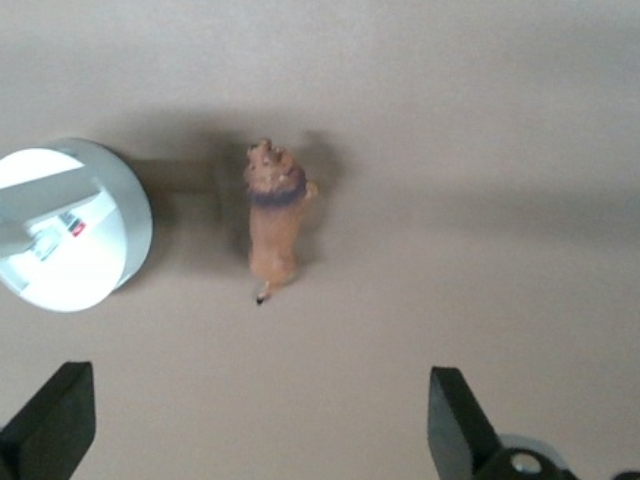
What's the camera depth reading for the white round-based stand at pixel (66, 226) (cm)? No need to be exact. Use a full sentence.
Seen from the camera, the white round-based stand lies at a depth of 40 centimeters.
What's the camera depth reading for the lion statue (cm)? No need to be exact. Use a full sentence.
Seen from the camera, the lion statue lies at a depth of 31 centimeters.
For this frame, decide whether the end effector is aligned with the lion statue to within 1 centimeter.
nope
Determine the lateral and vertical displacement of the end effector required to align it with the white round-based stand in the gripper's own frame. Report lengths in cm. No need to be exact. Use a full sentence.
To point right at the white round-based stand, I need to shift 15 centimeters left and 1 centimeter up.
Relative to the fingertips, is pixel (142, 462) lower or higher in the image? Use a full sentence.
Pixel (142, 462) is lower in the image.
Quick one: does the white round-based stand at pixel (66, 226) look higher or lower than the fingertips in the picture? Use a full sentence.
In the picture, the white round-based stand at pixel (66, 226) appears higher than the fingertips.
